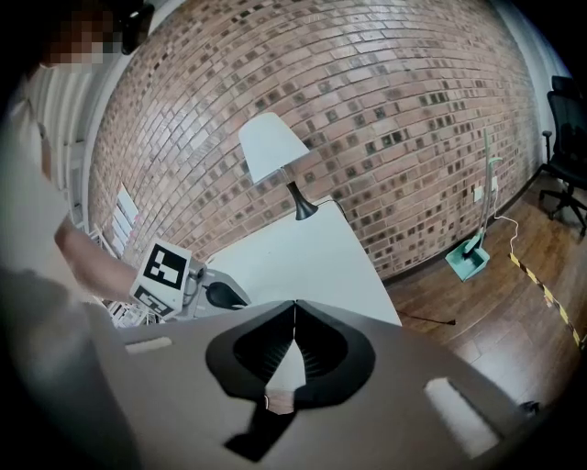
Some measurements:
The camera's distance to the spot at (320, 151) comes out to 51.0cm.
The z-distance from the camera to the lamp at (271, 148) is 35.6cm.
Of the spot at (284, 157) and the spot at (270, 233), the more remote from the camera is the spot at (270, 233).
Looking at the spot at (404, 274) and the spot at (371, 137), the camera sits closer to the spot at (371, 137).
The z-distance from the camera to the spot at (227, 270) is 47.5cm.
